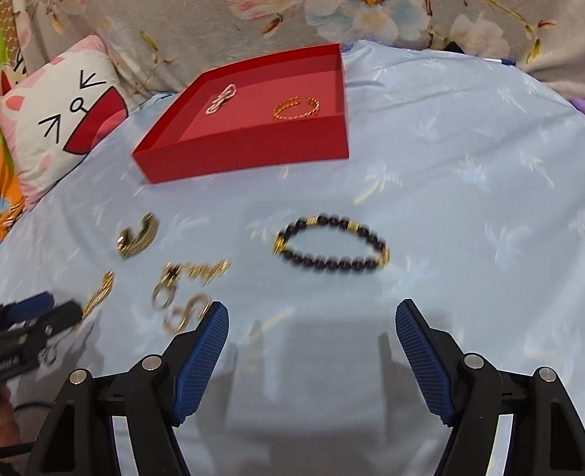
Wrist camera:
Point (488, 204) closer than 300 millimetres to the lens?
yes
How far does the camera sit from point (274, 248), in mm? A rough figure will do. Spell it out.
one hundred ninety-six millimetres
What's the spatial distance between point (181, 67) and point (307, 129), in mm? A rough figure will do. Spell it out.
five hundred one millimetres
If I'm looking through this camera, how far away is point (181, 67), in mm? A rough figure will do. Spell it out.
five hundred twenty-five millimetres
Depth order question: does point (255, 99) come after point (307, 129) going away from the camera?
yes
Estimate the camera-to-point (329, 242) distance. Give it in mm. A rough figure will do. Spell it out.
one hundred ninety millimetres
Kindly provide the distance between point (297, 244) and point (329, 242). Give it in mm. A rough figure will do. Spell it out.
twenty-two millimetres
